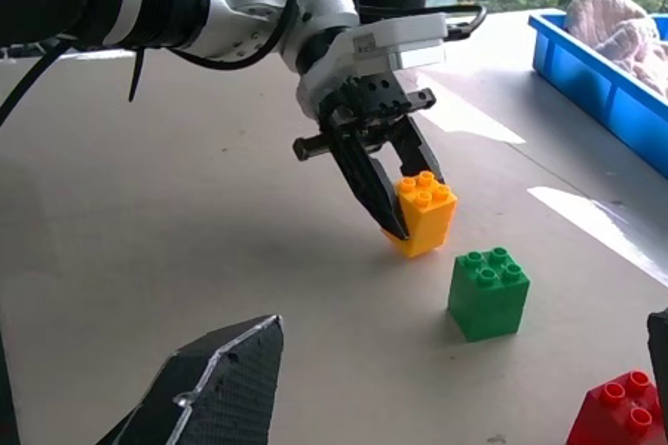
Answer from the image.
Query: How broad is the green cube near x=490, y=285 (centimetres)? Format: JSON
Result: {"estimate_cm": 4.6}
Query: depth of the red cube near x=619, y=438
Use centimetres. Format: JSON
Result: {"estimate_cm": 24.6}
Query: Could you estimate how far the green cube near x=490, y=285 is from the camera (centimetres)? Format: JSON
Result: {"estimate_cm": 30.8}
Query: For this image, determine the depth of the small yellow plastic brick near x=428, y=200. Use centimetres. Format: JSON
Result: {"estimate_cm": 35.3}
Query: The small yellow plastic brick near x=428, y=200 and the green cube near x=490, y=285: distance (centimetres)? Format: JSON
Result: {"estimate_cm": 7.4}
